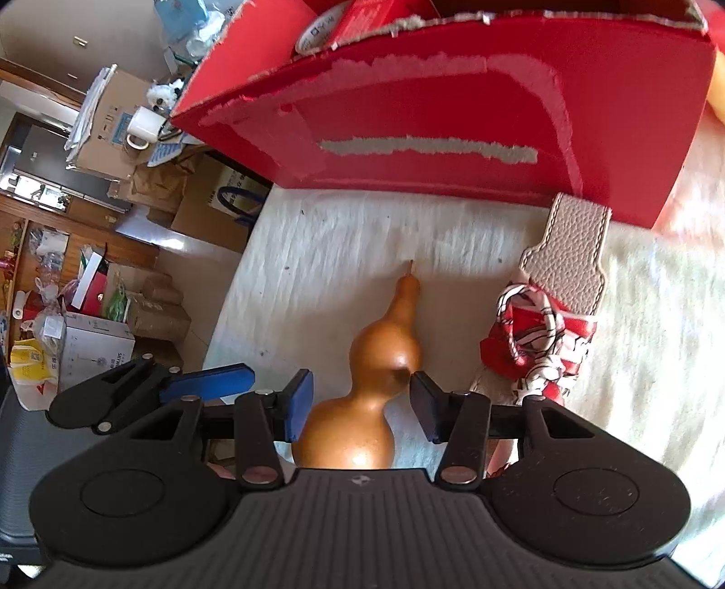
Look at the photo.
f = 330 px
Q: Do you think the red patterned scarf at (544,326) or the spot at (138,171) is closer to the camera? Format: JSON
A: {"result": "red patterned scarf at (544,326)"}
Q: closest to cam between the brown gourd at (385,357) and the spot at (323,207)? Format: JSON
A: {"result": "brown gourd at (385,357)"}
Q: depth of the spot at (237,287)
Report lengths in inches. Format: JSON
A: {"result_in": 12.2}
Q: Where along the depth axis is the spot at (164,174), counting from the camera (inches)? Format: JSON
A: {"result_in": 39.5}
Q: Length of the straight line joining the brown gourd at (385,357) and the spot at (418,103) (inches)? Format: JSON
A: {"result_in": 4.7}
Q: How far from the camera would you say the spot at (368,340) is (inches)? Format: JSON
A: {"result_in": 6.9}
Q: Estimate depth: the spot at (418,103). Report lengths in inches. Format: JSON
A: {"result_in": 4.7}
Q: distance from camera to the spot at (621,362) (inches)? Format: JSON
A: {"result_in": 5.3}
